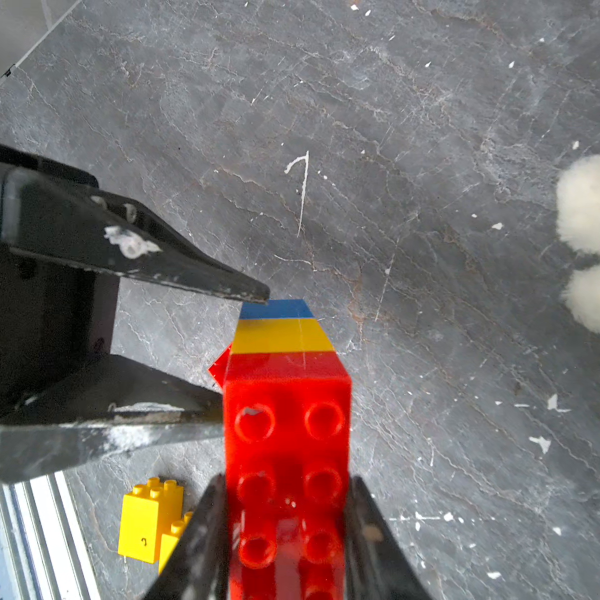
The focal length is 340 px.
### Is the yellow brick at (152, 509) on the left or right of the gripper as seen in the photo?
left

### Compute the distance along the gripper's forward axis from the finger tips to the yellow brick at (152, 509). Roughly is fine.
4 inches

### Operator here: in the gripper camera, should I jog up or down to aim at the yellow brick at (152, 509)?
down

